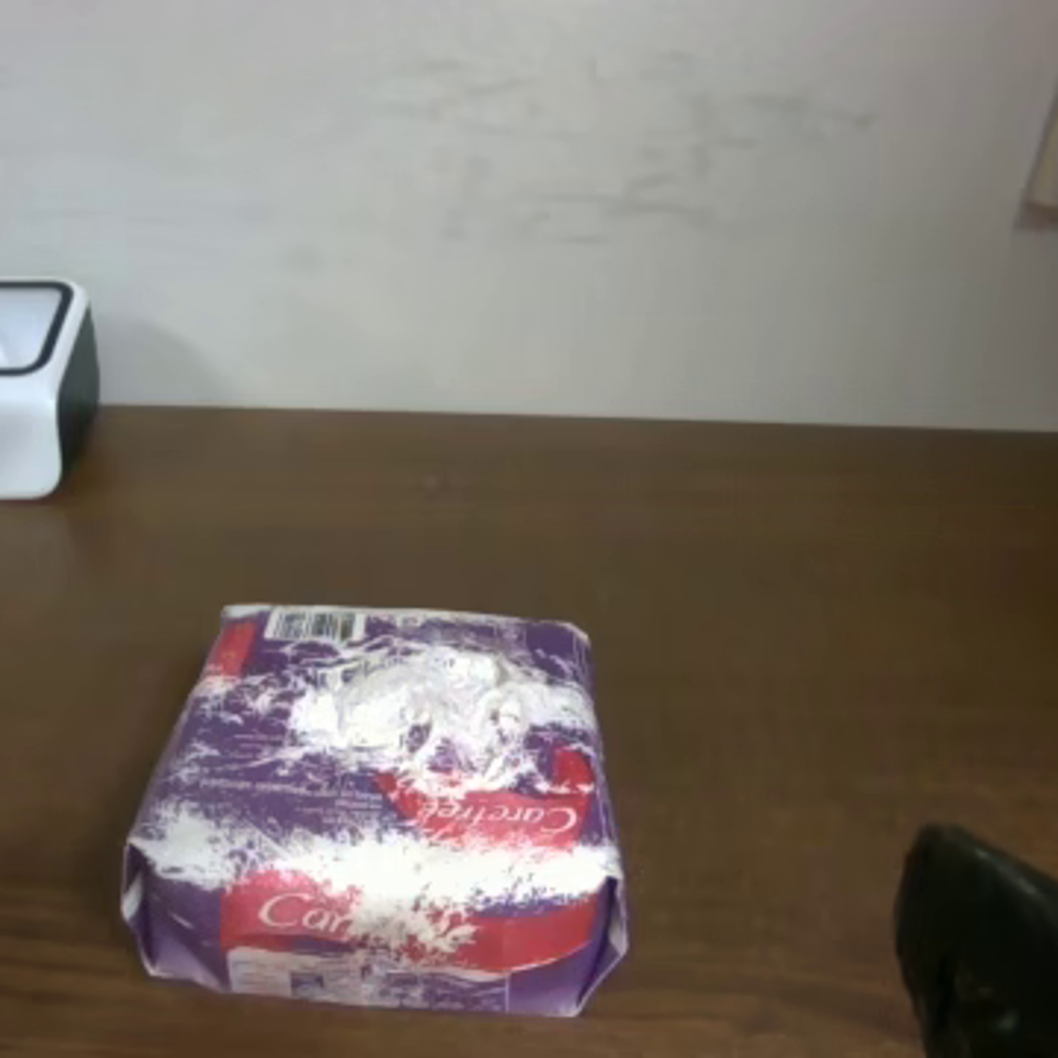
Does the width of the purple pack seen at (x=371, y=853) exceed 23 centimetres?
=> nope
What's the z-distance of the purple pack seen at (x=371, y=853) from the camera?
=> 24.1 centimetres
